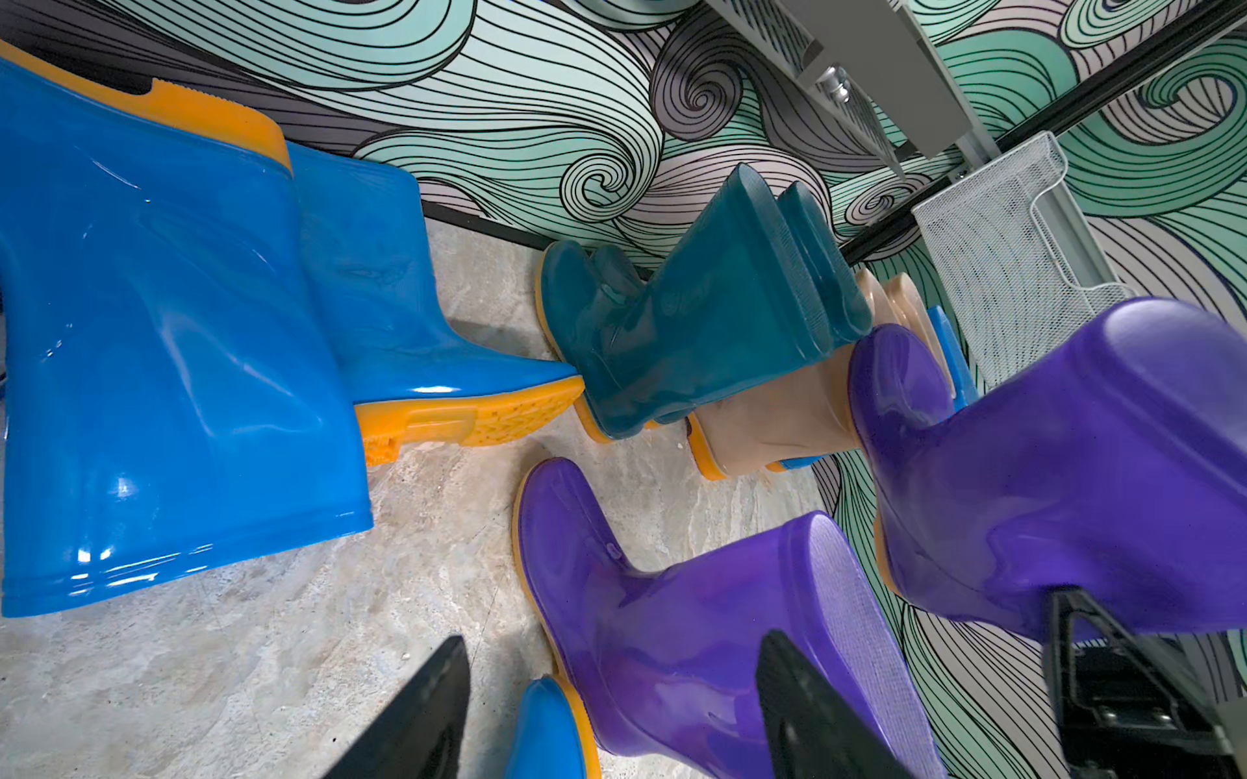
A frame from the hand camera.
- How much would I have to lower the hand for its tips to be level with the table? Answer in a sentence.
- The drop is 31.1 cm.
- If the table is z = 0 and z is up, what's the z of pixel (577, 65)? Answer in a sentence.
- Its height is 18.4 cm.
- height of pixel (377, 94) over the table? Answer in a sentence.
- It's 7.6 cm up.
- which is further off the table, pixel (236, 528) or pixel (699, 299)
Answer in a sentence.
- It's pixel (699, 299).
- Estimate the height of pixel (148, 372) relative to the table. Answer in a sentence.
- Its height is 7.7 cm.
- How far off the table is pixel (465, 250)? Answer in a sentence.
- It's 0.0 cm up.
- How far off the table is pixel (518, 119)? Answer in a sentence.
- Its height is 11.1 cm.
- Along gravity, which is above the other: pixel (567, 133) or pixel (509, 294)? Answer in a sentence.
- It's pixel (567, 133).
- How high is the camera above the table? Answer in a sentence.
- The camera is at 39.9 cm.
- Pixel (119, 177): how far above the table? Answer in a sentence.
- It's 10.8 cm up.
